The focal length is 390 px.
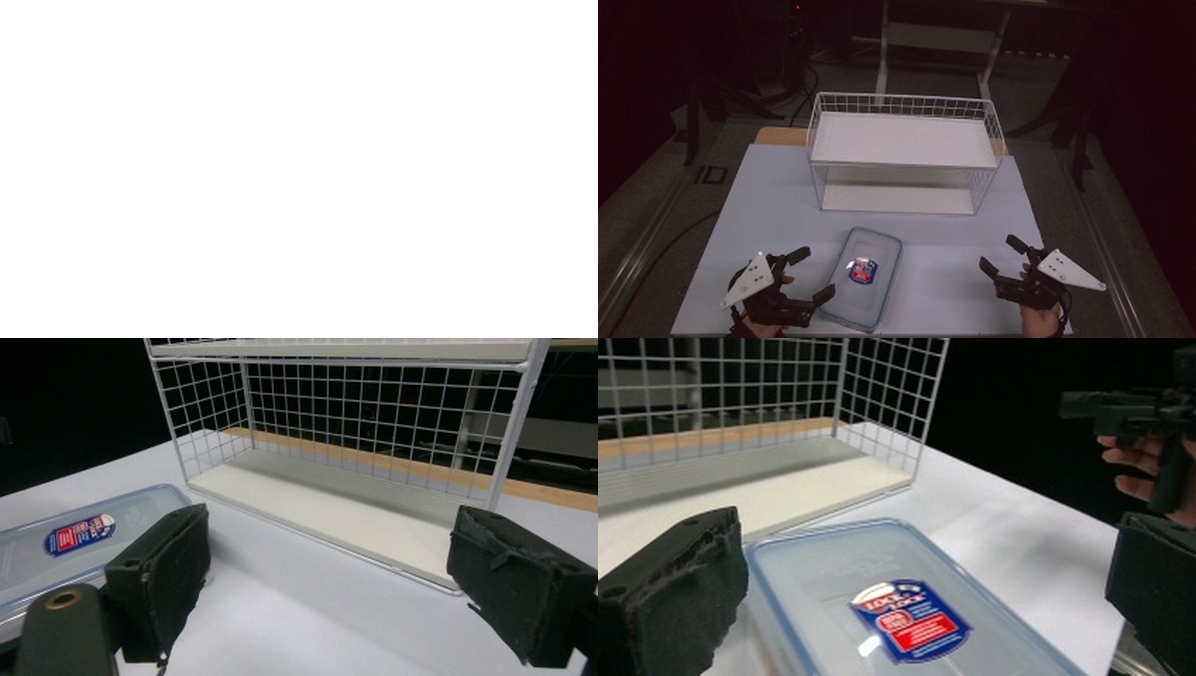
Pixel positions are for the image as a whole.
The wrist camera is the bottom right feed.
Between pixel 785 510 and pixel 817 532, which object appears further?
pixel 785 510

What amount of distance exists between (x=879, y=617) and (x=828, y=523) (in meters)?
0.20

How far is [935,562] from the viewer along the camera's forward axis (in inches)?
9.82

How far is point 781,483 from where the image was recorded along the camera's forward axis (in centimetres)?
41.8

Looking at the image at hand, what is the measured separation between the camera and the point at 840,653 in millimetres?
177

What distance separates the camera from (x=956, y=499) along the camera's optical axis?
51.1cm

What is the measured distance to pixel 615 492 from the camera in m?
0.34

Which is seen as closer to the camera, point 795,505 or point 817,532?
point 817,532

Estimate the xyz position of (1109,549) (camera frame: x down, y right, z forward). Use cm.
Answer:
(5.2, 25.5, 47.0)

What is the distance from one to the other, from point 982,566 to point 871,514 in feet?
0.43

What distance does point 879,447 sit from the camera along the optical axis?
63.4 centimetres

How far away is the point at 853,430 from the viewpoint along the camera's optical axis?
2.287 feet

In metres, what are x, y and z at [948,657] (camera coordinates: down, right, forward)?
(0.072, 0.024, 0.185)

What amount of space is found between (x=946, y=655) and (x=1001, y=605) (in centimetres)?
5.6

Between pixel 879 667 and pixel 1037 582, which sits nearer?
pixel 879 667

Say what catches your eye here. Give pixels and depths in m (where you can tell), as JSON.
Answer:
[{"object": "rack", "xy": [690, 405]}, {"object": "box", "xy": [914, 637], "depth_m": 0.191}]

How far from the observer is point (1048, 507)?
0.56 metres

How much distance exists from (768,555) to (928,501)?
0.28m
